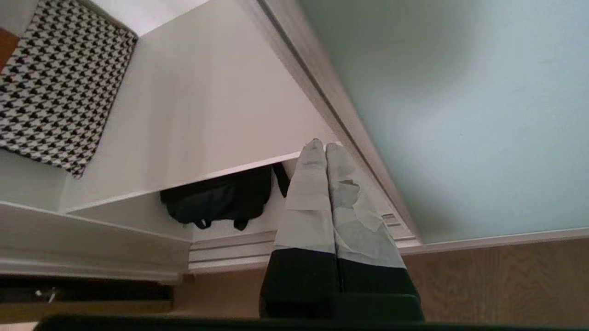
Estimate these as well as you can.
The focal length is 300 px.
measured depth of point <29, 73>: 60.6 cm
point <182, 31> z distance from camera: 76.2 cm
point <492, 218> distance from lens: 55.8 cm
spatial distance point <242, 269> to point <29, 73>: 79.7 cm
